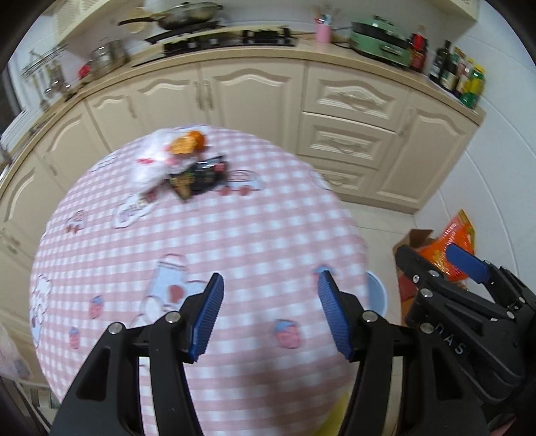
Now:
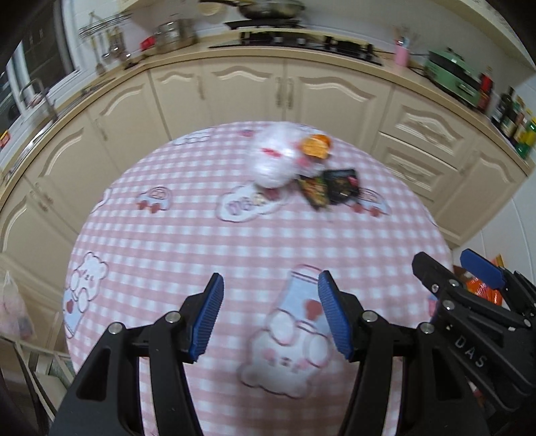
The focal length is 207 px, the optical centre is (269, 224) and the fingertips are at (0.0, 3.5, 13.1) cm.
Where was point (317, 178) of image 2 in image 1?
[185, 173]
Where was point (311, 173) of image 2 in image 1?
[179, 169]
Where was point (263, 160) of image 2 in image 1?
[136, 170]
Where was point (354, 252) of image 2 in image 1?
[216, 235]
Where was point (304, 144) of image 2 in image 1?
[174, 144]
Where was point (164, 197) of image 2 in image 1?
[82, 218]
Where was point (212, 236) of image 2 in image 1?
[108, 243]
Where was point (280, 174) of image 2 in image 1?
[150, 178]
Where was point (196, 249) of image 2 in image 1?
[99, 255]
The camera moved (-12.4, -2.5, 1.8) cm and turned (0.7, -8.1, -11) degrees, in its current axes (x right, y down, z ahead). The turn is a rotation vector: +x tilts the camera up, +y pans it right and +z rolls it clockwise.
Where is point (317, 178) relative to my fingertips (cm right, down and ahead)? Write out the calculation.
Same point in image 1: (185, 173)
Lens distortion: too large to triangulate
Estimated depth ≈ 25.8 cm
Right of the camera ≈ 6.1 cm
Down from the camera ≈ -5.9 cm
Offset = (right, down, depth) - fingertips = (6.1, -5.9, 25.8) - (0.0, 3.5, 13.1) = (6.1, -9.4, 12.7) cm
Would closing now pinch that exact spot? no
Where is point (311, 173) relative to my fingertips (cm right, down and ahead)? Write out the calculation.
Same point in image 1: (179, 169)
Lens distortion: too large to triangulate
Estimated depth ≈ 25.1 cm
Right of the camera ≈ 5.3 cm
Down from the camera ≈ -6.5 cm
Offset = (right, down, depth) - fingertips = (5.3, -6.5, 25.1) - (0.0, 3.5, 13.1) = (5.3, -10.0, 12.0) cm
Would closing now pinch that exact spot? no
